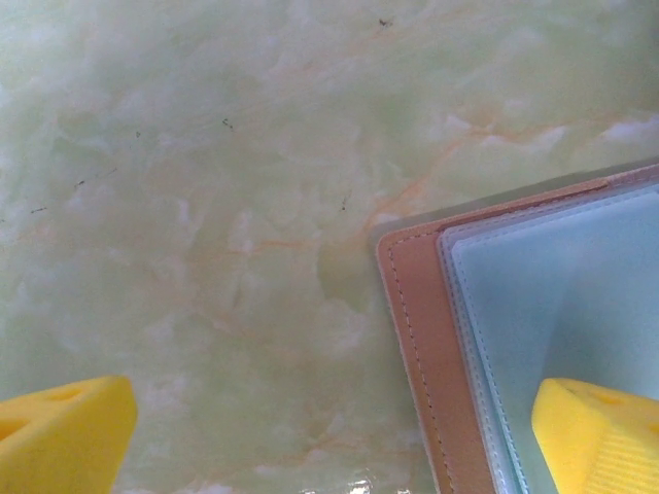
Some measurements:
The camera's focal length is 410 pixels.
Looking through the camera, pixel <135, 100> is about twelve centimetres away.
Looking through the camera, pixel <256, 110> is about twelve centimetres away.
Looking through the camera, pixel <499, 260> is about ten centimetres away.
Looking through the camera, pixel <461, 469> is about ten centimetres away.
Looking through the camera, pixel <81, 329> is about twelve centimetres away.
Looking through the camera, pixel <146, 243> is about twelve centimetres away.
